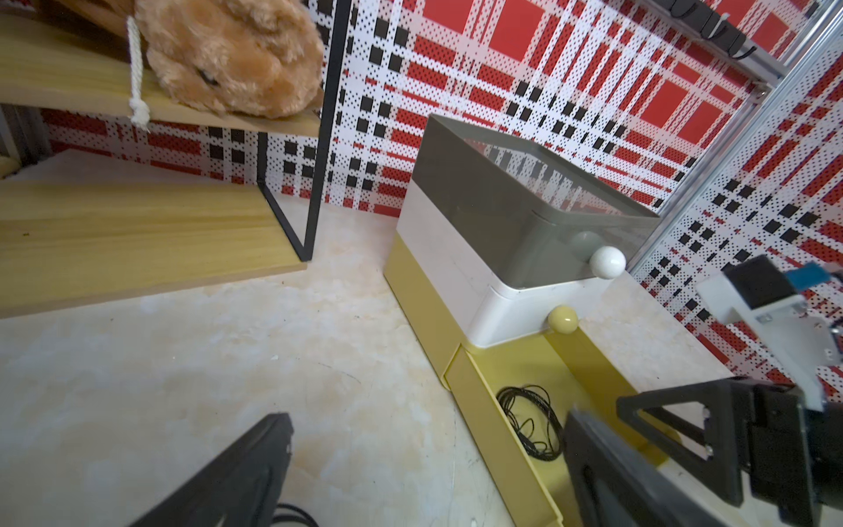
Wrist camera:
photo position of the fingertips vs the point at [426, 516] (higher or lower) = Higher.
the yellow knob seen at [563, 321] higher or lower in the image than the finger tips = Higher.
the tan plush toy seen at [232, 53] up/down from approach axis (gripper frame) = Up by 5 inches.
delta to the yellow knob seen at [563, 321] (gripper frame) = Right by 5 inches; down by 4 inches; forward by 7 inches.
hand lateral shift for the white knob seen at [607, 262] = Right by 6 inches.
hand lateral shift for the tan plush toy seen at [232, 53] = Left by 5 inches.
